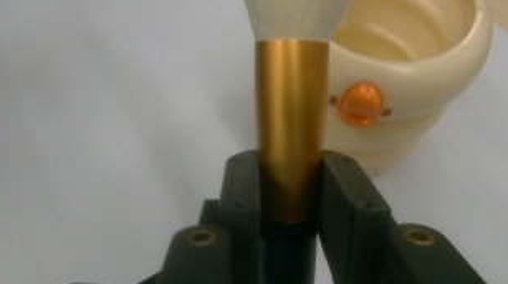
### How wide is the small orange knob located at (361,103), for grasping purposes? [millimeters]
Close to 18 mm.

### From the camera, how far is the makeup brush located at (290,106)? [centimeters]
It's 7.6 cm away.

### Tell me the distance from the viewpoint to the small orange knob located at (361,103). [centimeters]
About 14.4 cm from the camera.

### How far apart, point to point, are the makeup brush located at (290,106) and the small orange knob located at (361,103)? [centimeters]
I get 7.8 cm.

